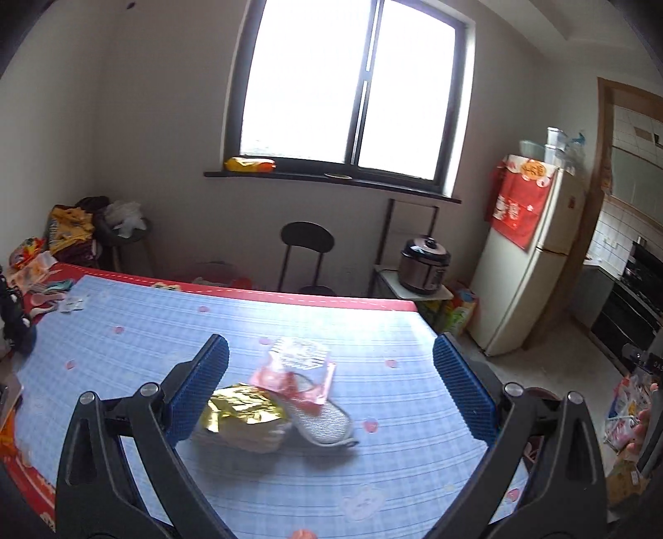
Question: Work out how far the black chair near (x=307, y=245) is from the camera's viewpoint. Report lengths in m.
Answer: The camera is 1.108m from the black chair near (x=307, y=245).

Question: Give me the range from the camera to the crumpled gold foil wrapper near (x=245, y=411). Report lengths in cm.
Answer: Depth: 28.8cm.

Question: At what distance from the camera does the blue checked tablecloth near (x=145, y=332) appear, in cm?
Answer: It's roughly 43.7cm from the lens.

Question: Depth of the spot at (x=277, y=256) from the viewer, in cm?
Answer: I'd estimate 144.5cm.

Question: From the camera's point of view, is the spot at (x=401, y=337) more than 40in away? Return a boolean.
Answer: False

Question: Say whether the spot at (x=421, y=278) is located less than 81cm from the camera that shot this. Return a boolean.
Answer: False

